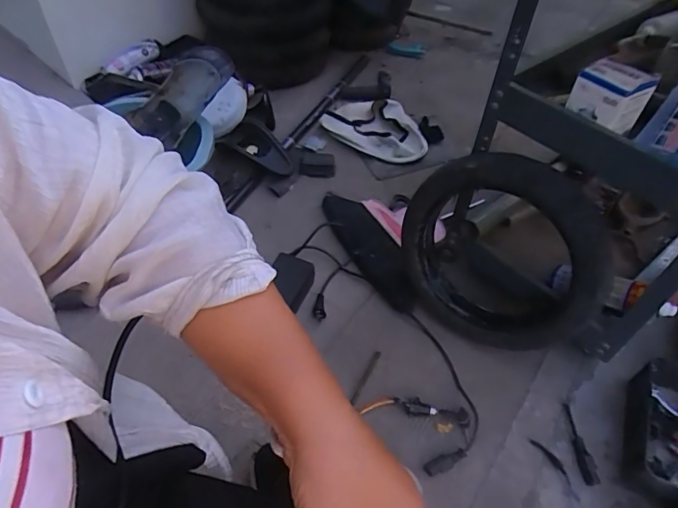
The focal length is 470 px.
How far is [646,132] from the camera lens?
2.163 feet

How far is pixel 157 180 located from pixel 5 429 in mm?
160

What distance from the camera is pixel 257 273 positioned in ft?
0.968

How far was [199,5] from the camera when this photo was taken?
133.9 centimetres

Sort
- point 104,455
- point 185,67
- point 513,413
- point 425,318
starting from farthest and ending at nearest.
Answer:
point 185,67, point 425,318, point 513,413, point 104,455

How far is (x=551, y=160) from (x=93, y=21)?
1.126 metres

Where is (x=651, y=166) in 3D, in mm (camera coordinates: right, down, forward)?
(407, -114, 622)

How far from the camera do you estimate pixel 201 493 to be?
0.372 metres

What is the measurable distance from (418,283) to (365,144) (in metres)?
0.521

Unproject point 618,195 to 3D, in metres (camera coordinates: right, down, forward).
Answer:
(0.619, -0.130, 1.056)

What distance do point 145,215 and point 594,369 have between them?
89.7 cm

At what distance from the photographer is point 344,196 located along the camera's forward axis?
45.24 inches

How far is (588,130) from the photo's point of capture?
2.100 ft

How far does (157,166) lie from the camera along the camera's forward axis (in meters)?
0.303

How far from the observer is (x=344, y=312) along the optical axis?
92.1 centimetres

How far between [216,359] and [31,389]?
108 mm

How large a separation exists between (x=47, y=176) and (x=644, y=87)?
0.689 meters

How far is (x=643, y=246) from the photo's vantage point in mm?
1001

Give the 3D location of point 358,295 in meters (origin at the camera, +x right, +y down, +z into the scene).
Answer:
(0.039, 0.085, 0.949)

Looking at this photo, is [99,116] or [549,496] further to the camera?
[549,496]

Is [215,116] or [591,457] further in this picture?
[215,116]

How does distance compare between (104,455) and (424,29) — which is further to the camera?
(424,29)

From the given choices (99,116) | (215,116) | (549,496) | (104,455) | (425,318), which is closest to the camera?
(99,116)
